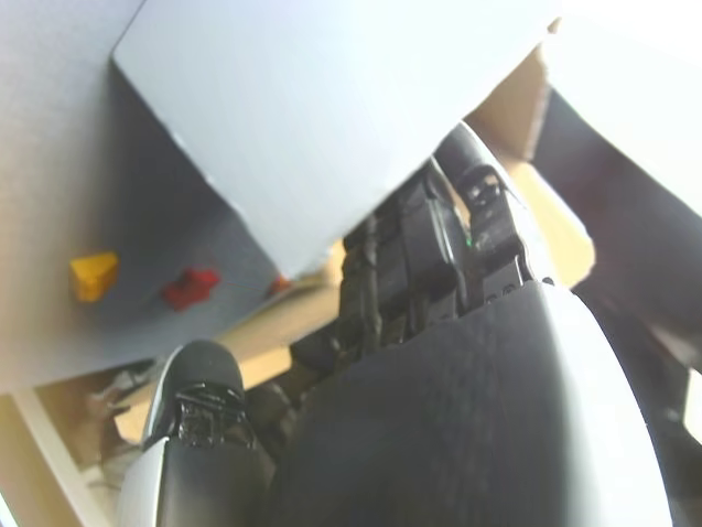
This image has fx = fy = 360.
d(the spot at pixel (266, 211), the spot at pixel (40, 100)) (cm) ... 14.4
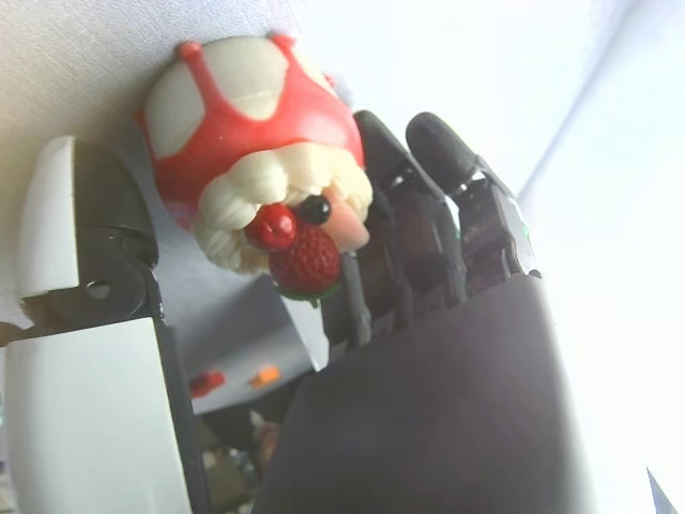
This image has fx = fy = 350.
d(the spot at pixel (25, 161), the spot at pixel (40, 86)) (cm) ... 2.6
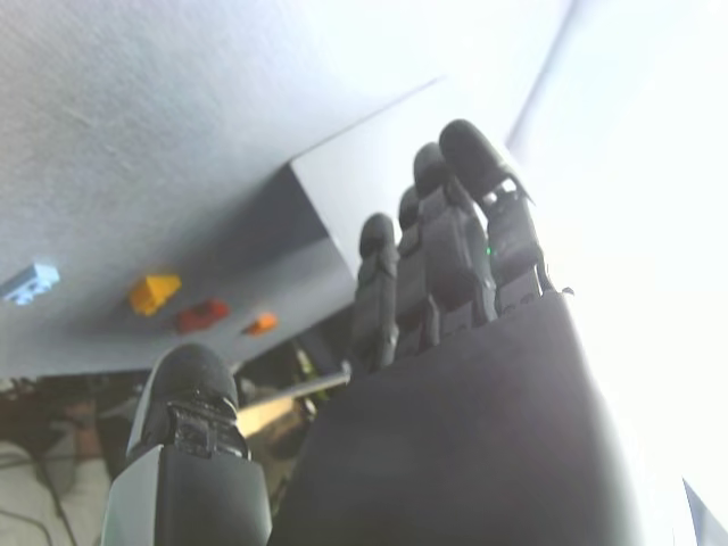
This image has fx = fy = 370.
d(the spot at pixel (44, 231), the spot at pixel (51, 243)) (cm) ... 1.5
